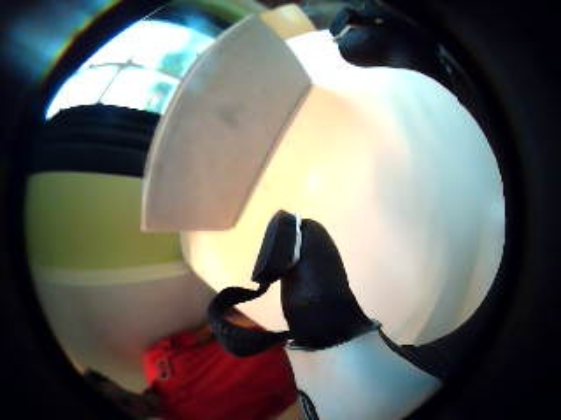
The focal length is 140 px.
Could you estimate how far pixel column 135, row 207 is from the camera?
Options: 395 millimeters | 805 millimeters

395 millimeters

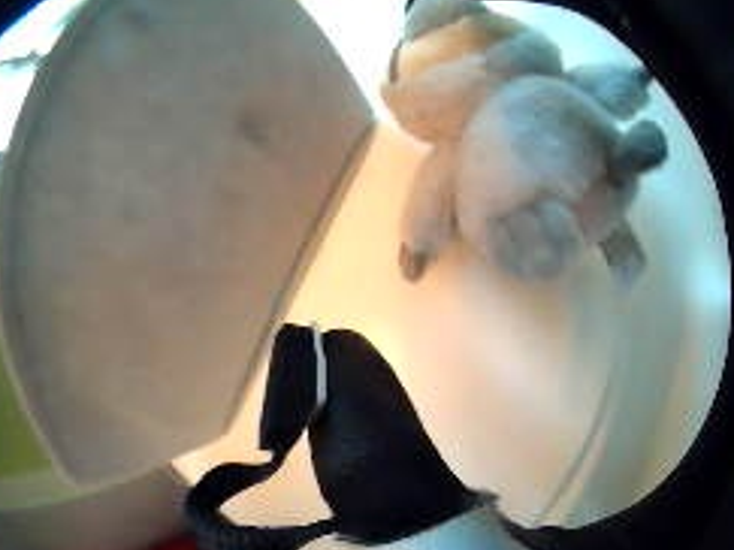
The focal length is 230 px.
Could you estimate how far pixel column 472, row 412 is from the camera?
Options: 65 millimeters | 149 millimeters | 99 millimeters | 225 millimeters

149 millimeters

